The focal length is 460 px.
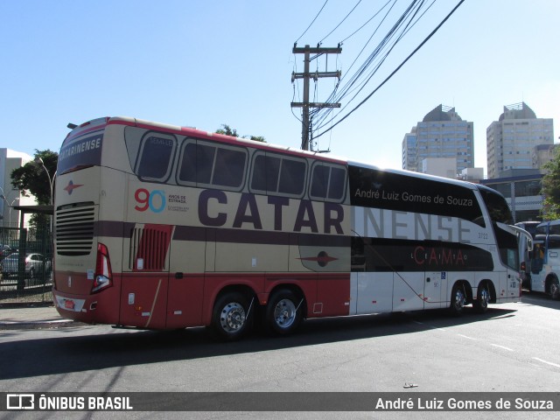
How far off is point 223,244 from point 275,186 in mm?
1686

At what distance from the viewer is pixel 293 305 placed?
984 centimetres

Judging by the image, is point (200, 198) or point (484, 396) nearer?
point (484, 396)

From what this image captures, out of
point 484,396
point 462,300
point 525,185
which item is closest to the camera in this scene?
point 484,396

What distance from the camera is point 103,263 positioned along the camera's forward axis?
24.4 ft

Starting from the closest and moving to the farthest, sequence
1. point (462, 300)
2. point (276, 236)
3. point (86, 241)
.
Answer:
point (86, 241) → point (276, 236) → point (462, 300)

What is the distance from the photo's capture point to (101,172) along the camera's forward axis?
757cm

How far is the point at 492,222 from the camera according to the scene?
14758 millimetres

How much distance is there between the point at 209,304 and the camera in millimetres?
8461

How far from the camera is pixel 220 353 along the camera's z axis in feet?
26.1

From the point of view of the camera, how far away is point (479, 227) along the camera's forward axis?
563 inches

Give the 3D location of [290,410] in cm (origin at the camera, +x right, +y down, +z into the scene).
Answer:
(12, 221, 511)

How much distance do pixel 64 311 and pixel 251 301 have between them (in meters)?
3.37

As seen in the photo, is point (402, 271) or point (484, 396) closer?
point (484, 396)

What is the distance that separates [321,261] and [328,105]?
1161 cm

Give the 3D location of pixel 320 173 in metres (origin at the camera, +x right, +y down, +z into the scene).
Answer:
(0.91, -0.81, 10.36)

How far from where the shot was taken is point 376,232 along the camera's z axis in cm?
1142

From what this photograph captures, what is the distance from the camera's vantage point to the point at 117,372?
6500 millimetres

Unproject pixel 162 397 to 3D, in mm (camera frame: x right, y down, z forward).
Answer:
(-1375, 2193, 5430)

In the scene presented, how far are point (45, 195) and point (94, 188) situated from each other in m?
42.0

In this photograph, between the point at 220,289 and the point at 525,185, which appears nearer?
the point at 220,289

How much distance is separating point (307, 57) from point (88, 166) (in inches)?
627

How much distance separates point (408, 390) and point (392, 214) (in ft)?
20.9
